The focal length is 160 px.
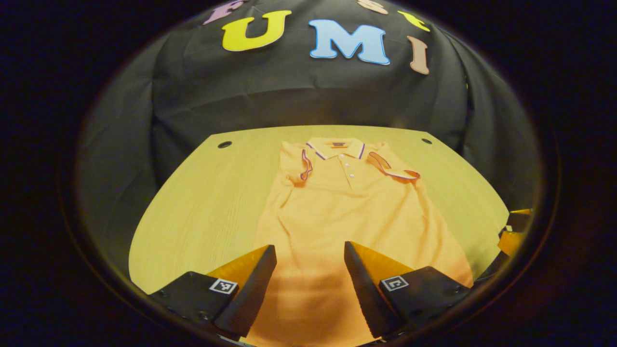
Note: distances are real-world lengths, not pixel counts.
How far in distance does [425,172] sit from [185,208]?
0.621 meters

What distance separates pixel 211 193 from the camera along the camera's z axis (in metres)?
0.295

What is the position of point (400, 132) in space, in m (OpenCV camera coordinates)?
(0.441, -0.247, 0.615)

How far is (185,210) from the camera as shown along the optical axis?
245 millimetres

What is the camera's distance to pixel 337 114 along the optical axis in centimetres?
67.8

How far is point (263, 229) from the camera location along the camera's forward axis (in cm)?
22.8

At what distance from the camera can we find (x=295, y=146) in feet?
1.456

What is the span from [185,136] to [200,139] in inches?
4.55

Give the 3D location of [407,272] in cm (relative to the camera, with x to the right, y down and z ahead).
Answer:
(6.9, 7.5, 7.1)

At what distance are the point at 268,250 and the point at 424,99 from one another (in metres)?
0.989

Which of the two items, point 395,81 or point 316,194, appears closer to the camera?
point 316,194

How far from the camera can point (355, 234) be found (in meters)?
0.220

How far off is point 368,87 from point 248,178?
0.687 m

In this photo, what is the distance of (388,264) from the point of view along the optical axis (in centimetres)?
8.9

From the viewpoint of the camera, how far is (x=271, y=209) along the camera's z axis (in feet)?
0.855

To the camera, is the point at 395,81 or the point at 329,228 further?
the point at 395,81

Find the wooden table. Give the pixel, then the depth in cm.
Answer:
(207, 202), 27.0 cm

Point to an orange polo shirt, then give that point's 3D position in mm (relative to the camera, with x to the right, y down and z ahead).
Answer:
(347, 207), at (70, 61, 268)

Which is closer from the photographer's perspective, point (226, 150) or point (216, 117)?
point (226, 150)
